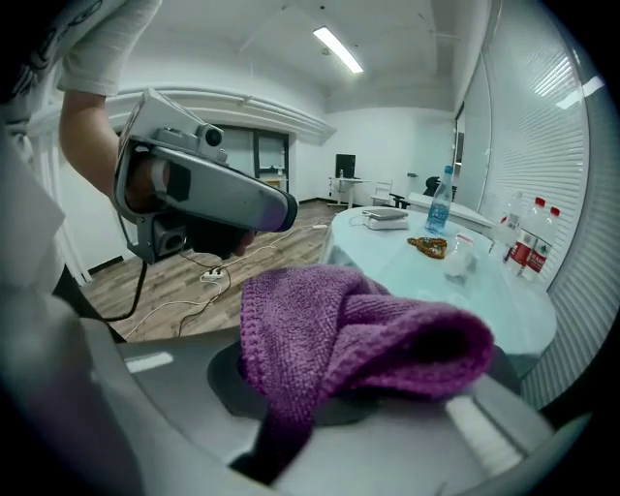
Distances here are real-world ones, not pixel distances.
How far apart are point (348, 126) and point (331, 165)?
3.694 feet

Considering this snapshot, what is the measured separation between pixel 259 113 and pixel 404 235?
3.27 meters

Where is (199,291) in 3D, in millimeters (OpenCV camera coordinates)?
(-959, 425, 1086)

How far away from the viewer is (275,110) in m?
2.15

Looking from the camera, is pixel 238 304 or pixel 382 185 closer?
pixel 238 304

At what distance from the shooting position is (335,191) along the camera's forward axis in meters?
3.84

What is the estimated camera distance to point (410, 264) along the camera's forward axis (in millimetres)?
256

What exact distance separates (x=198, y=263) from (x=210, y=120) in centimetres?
236.0

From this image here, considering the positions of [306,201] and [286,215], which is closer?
[286,215]

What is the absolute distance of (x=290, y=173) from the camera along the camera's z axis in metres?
3.65

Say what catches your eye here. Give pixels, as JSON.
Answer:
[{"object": "cloth", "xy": [357, 333]}]

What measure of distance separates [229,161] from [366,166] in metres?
3.14

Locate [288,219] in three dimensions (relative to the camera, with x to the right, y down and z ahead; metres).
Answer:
(-0.011, -0.014, 0.084)

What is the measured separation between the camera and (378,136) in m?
2.77

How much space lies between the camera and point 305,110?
284.3 centimetres

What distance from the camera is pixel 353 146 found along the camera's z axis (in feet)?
10.64

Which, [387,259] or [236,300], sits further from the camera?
[236,300]

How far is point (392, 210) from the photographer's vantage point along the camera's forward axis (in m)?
0.48
